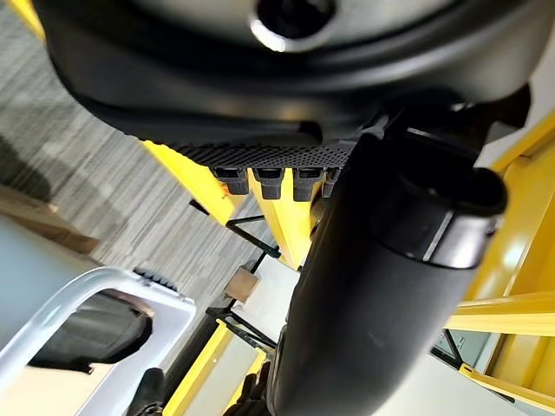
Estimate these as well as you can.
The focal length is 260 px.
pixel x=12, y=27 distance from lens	0.462m
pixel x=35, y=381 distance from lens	0.430m
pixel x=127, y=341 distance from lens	0.554m
